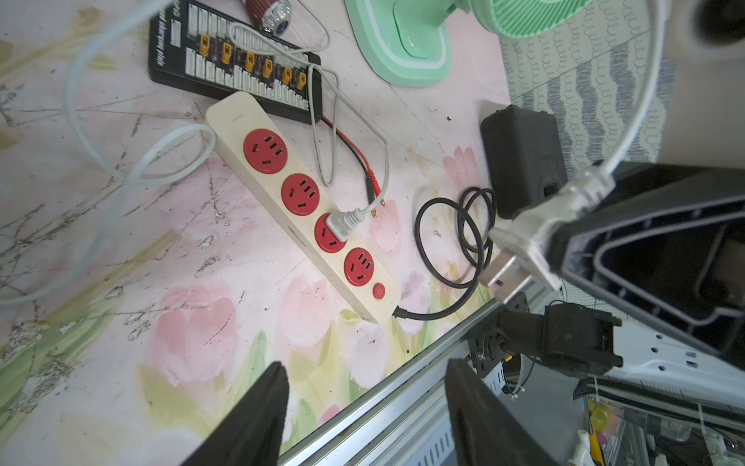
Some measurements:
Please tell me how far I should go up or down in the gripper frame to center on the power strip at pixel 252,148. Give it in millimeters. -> 44 millimeters up
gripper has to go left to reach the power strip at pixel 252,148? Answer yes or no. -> yes
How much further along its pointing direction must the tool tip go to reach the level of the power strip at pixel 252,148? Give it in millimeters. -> 161 millimeters
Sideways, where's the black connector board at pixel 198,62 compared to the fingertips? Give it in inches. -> 5.4 inches to the left
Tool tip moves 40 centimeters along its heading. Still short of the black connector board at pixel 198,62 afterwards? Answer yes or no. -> no
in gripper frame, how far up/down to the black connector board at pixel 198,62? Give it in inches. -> 4.1 inches up
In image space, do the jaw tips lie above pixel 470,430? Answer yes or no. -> yes
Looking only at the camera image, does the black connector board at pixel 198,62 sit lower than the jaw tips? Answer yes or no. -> no
